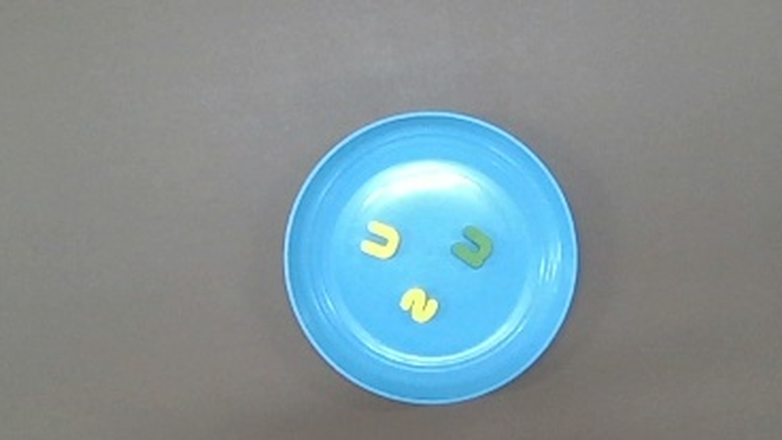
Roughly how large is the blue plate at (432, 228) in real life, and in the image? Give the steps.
True size ≈ 19.7 cm
Opposite edges: (285, 258), (576, 258)
Apparent size = 576 - 285 = 291 px
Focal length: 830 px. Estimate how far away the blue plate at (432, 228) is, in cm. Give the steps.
Distance = focal length * true size / apparent size = 830 * 19.7 / 291 = 56.2 cm
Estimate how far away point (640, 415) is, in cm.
58.1
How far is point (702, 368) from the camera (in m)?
0.578
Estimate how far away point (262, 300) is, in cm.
58.5
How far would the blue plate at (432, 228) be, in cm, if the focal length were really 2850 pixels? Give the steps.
Distance = focal length * true size / apparent size = 2850 * 19.7 / 291 = 192.9 cm
